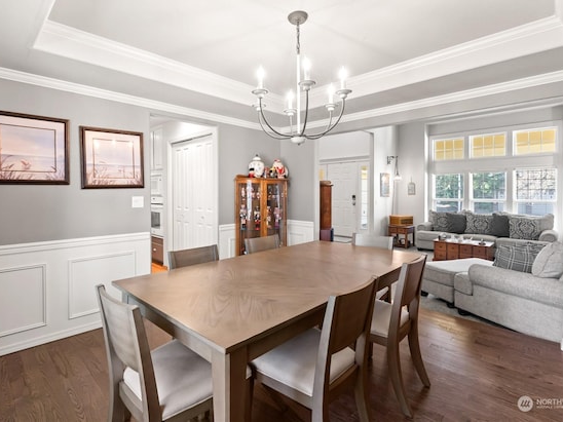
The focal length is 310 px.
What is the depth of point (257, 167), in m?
4.328
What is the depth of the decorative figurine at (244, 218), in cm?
431.6
